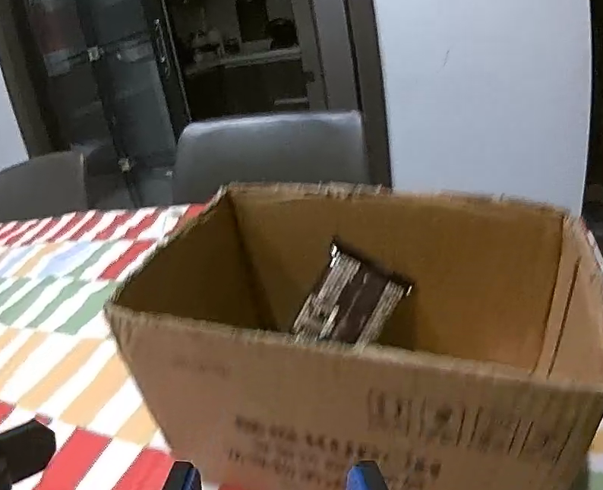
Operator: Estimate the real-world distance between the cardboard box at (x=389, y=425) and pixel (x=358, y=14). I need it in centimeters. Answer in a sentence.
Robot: Taking depth into account, the cardboard box at (x=389, y=425) and pixel (x=358, y=14) are 126.5cm apart.
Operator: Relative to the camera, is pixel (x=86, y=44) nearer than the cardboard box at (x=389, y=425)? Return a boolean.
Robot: false
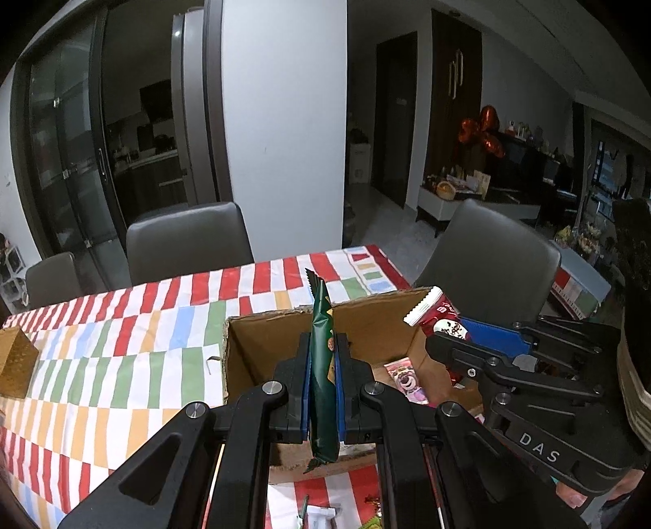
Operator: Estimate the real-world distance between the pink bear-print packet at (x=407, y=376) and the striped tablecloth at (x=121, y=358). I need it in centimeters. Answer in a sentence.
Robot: Taking depth into account, the pink bear-print packet at (x=407, y=376) and the striped tablecloth at (x=121, y=358) are 48.7cm apart.
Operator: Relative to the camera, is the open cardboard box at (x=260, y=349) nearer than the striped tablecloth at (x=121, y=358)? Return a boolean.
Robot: true
